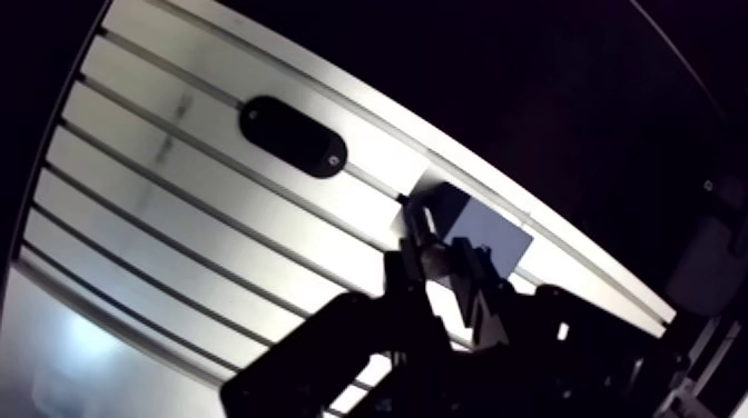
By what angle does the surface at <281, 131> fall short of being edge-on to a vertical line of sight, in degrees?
approx. 83 deg
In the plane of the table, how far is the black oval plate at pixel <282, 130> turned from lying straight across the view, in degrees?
approx. 32 deg
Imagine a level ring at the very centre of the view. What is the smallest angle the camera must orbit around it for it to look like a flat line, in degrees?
approx. 74 deg
